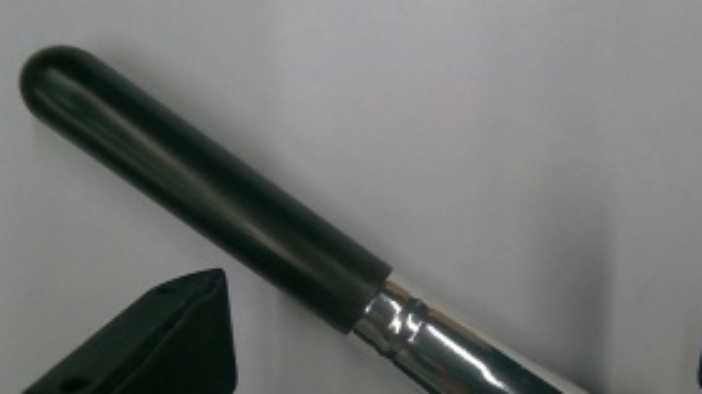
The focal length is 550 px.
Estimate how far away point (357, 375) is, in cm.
12.4
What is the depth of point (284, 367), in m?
0.124
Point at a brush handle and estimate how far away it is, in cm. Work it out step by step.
Position in the image: (81, 99)
Edges: (28, 60), (368, 301)
Size in the image = √((368 − 28)² + (301 − 60)²) = 417 px
True size ≈ 8.1 cm
Depth = focal length × true size ÷ size in the image = 550 × 8.1 ÷ 417 = 10.7 cm
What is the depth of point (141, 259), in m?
0.121
